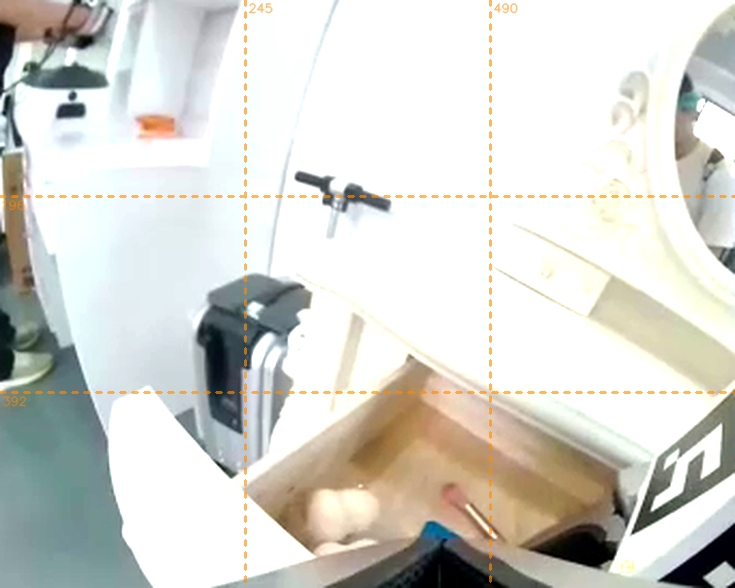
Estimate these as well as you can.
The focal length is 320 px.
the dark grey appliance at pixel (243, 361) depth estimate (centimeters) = 57
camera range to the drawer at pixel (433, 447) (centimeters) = 31
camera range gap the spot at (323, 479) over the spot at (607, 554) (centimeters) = 14
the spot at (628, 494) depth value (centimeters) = 9
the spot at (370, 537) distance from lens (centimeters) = 21
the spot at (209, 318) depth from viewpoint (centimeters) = 59
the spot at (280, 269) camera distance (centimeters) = 106
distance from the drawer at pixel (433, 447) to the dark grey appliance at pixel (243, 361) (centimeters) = 39
